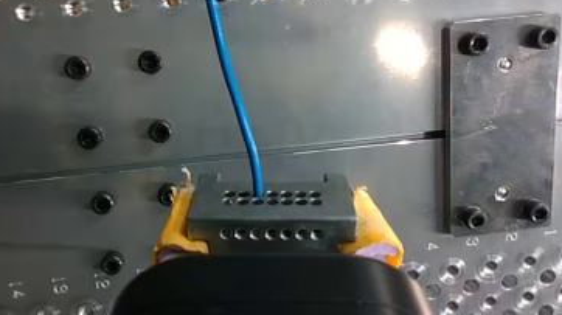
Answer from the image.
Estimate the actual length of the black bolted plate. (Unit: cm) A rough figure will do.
10
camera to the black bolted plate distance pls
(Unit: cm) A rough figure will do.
21
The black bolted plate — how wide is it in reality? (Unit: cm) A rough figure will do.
5
